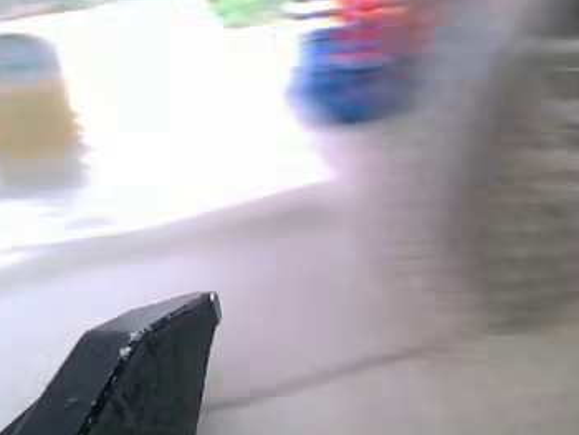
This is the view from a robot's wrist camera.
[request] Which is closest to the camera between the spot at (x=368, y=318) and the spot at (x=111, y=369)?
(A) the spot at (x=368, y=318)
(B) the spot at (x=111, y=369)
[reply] (B)
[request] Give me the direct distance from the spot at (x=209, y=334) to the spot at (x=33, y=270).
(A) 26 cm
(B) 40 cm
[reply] (A)
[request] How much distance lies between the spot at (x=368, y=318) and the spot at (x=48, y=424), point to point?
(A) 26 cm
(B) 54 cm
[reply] (A)
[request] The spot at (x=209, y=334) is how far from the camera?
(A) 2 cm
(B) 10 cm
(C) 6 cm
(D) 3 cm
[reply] (B)
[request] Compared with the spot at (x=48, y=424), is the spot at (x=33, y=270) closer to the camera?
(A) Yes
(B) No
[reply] (B)
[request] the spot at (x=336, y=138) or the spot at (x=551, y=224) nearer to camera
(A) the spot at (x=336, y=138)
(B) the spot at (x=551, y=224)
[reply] (B)
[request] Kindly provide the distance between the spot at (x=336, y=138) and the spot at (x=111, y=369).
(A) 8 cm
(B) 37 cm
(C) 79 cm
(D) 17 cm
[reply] (B)
